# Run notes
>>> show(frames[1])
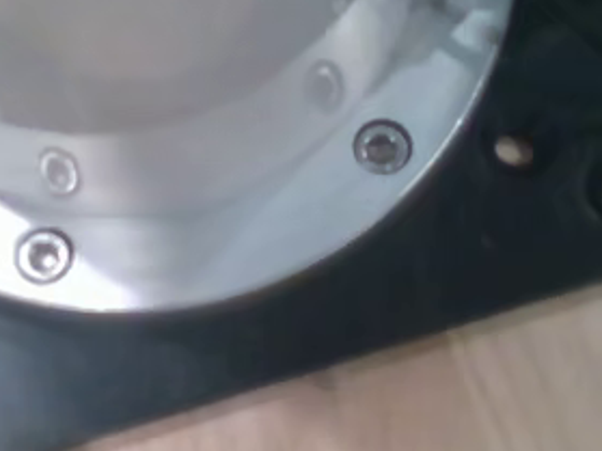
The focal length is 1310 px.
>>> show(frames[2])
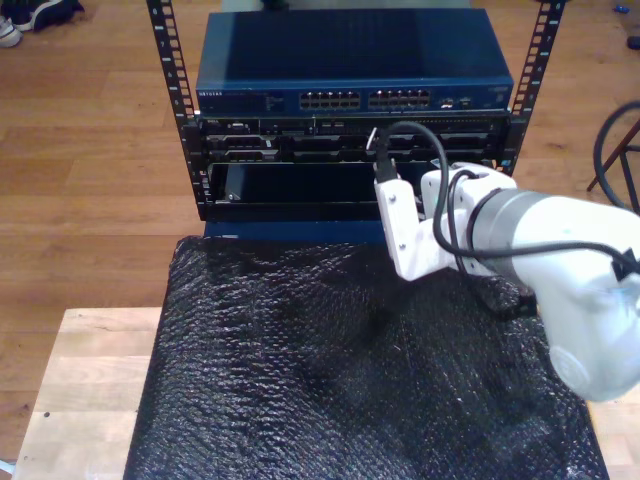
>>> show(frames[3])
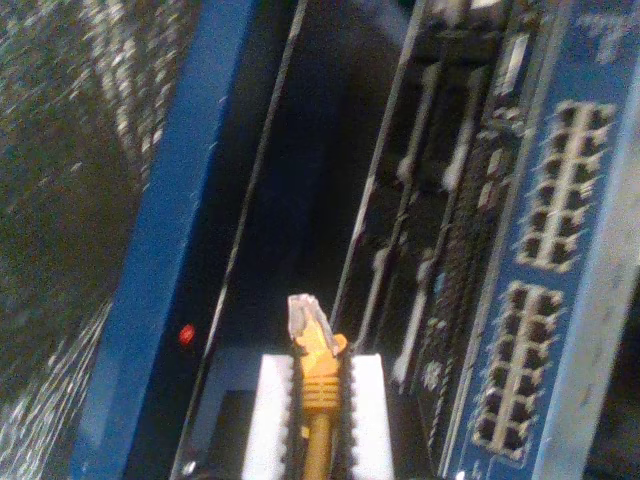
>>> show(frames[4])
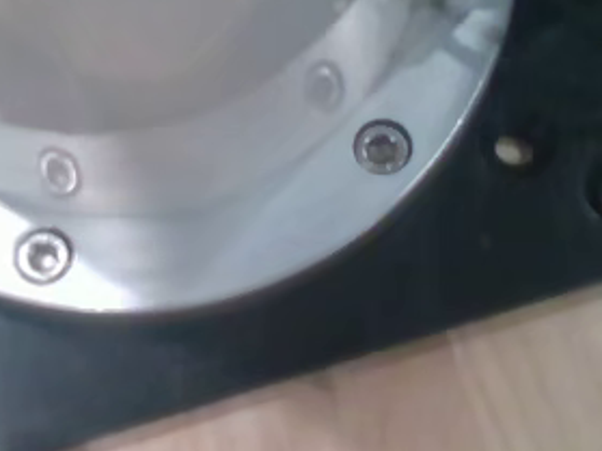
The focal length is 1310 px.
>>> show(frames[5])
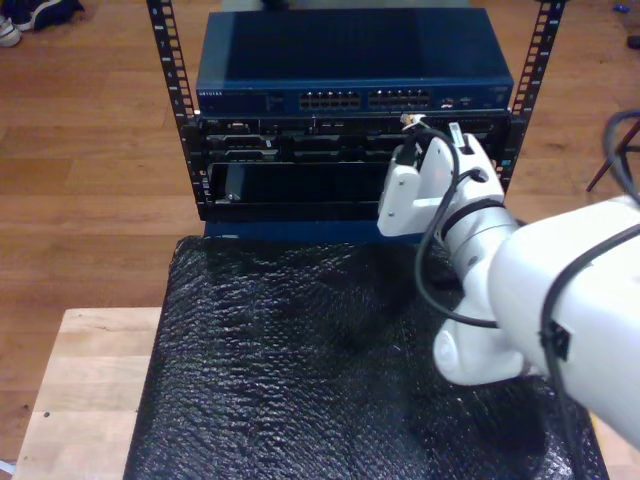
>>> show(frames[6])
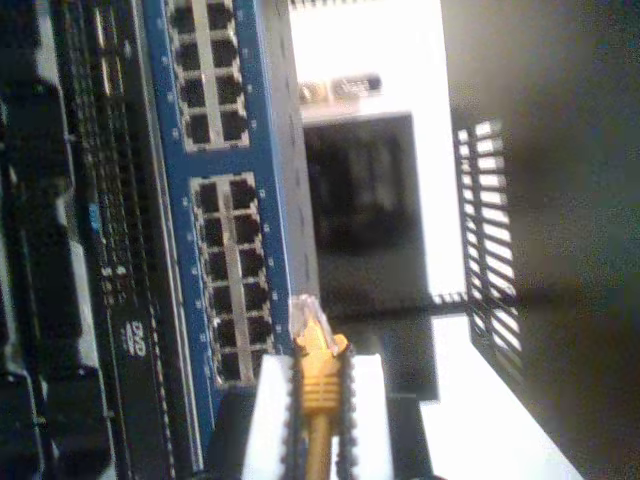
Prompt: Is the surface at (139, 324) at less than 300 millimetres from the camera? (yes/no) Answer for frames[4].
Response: yes

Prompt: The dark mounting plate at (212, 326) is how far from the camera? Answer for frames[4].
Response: roughly 205 millimetres

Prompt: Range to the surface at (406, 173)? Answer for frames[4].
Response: roughly 200 millimetres

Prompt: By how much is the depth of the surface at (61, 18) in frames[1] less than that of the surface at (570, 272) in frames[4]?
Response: 76 millimetres

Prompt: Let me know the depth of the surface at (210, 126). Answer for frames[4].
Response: roughly 179 millimetres

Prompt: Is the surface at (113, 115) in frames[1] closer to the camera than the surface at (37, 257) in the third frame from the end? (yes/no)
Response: yes

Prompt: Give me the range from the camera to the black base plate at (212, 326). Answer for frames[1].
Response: roughly 205 millimetres

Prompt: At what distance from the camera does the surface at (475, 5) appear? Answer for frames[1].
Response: roughly 206 millimetres

